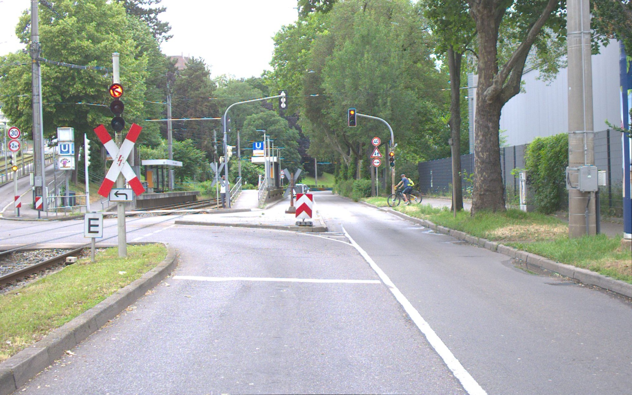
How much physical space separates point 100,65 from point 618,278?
5653 centimetres

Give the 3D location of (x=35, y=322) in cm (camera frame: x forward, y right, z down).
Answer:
(1046, -258, 118)

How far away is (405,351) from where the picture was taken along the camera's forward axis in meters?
9.84

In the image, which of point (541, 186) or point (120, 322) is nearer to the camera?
point (120, 322)

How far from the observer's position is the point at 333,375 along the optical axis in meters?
8.74

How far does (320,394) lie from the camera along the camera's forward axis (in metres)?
7.92

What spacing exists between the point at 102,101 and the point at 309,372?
209 ft

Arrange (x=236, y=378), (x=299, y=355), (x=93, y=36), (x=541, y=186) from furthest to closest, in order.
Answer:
(x=93, y=36) > (x=541, y=186) > (x=299, y=355) > (x=236, y=378)

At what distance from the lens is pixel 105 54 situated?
229 feet

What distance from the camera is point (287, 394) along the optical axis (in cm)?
786

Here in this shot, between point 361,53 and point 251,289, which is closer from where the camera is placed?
point 251,289

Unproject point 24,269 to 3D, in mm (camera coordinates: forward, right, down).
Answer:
(21286, -5465, 1416)

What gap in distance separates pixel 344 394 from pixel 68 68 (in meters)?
63.7

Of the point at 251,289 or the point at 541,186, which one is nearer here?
the point at 251,289

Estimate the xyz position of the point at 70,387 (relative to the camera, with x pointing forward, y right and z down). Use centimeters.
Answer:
(788, -170, 134)

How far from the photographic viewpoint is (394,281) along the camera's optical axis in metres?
16.7

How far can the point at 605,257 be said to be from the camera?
18.0 m

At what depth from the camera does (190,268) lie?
18.3 m

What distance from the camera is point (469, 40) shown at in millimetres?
35610

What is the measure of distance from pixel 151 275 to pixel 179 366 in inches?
258

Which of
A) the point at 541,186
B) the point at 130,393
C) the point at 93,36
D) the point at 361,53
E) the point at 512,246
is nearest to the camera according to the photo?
the point at 130,393

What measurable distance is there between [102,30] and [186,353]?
63.4m

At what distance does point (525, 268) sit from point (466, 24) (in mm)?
14157
